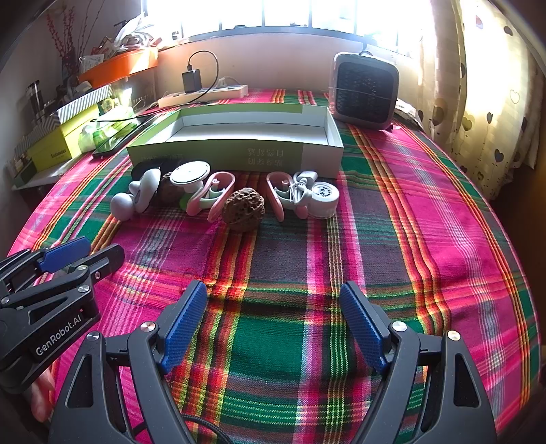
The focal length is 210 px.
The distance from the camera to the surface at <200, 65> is 0.50 meters.
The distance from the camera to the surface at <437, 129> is 0.34 meters.
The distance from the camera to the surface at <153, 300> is 0.11 meters.
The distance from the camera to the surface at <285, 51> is 0.46 meters.
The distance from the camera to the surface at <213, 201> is 0.15 meters.
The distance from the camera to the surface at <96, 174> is 0.23 meters.
